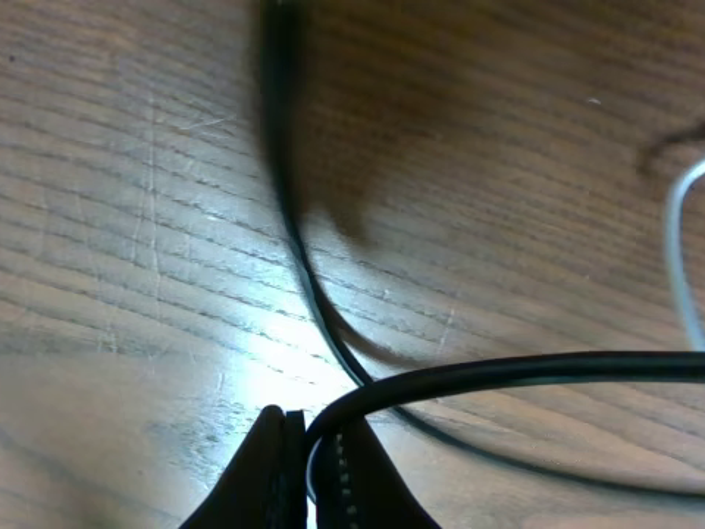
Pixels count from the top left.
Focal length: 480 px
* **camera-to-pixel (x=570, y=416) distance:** 15.5 cm
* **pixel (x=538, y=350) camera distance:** 14.4 cm
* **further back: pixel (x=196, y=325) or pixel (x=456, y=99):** pixel (x=196, y=325)
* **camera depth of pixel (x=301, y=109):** 11.3 cm
